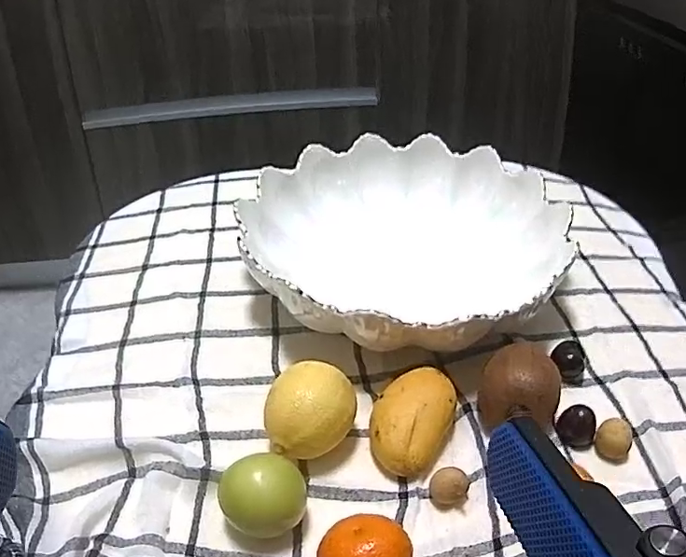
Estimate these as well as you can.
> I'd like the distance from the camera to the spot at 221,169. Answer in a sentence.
From the viewpoint of this photo, the spot at 221,169 is 113.4 cm away.
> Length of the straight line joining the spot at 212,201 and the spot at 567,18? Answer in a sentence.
The straight-line distance between the spot at 212,201 and the spot at 567,18 is 82.9 cm.
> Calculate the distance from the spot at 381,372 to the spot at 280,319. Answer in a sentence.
The distance of the spot at 381,372 from the spot at 280,319 is about 9.7 cm.
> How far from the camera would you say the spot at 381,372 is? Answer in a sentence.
Seen from the camera, the spot at 381,372 lies at a depth of 41.7 cm.
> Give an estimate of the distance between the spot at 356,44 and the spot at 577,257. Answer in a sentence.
Measured point to point, the spot at 356,44 and the spot at 577,257 are 67.3 cm apart.
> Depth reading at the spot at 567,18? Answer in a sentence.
In camera coordinates, the spot at 567,18 has a depth of 99.9 cm.
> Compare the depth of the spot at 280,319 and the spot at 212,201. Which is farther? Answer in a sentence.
Comparing how far the spot at 280,319 and the spot at 212,201 are from the camera, the farther is the spot at 212,201.
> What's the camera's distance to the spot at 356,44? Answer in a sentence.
The spot at 356,44 sits 101.7 cm from the camera.
